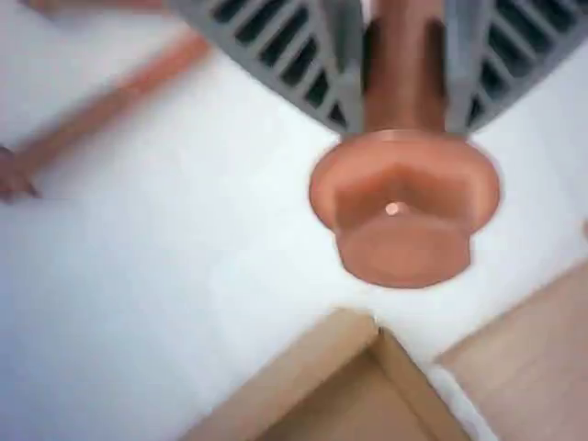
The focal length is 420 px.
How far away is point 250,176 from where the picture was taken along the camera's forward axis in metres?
0.29

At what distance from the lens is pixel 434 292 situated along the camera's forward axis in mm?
264

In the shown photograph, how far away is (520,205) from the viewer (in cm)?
25.2

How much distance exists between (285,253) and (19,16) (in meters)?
0.28

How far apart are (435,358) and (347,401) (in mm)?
64

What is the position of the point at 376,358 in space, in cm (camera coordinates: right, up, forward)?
(5.9, -9.3, 27.0)

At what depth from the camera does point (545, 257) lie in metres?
0.25

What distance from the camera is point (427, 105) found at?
0.264 ft

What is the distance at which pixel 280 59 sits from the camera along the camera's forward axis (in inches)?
3.07

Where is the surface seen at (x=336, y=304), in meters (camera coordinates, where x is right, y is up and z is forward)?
(0.035, -0.060, 0.279)

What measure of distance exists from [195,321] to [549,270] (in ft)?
0.76

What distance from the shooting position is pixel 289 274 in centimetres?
28.5

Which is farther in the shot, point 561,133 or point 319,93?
point 561,133

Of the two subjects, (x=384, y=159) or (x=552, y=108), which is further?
(x=552, y=108)

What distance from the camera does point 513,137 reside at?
252mm

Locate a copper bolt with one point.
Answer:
(404, 207)
